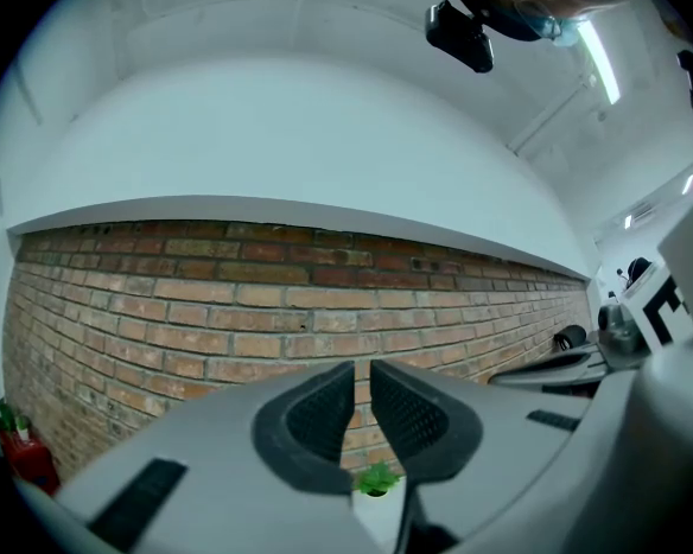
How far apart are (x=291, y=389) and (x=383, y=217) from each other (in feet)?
1.283

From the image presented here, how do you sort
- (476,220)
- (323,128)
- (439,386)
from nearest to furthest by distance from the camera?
(439,386), (323,128), (476,220)

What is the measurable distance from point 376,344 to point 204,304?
0.425 metres

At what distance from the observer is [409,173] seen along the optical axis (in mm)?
457

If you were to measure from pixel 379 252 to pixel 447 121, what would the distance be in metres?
1.036

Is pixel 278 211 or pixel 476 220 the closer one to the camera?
pixel 278 211

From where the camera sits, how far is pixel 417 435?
6.3 centimetres

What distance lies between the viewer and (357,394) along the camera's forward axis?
1.231 ft

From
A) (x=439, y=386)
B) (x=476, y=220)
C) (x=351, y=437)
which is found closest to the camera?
(x=439, y=386)

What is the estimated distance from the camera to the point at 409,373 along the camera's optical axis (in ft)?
0.282

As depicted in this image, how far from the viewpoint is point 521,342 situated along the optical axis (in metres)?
0.551

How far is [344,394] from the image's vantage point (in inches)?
3.74

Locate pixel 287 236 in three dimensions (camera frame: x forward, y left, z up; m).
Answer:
(0.459, 0.156, 0.106)

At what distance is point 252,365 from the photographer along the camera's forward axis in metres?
0.347

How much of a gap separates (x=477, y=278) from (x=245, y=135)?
2.877 feet

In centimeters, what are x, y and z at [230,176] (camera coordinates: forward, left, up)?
(31.7, 24.8, 21.1)

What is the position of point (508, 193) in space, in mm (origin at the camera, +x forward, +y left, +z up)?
(665, -827, 432)

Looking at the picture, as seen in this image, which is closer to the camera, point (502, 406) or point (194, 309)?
point (502, 406)

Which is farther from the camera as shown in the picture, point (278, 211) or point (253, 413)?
point (278, 211)

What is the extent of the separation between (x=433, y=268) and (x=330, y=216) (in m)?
0.368

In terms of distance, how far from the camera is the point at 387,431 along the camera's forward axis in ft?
0.282

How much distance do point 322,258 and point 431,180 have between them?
0.406 metres

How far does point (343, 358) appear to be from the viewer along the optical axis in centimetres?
39.8
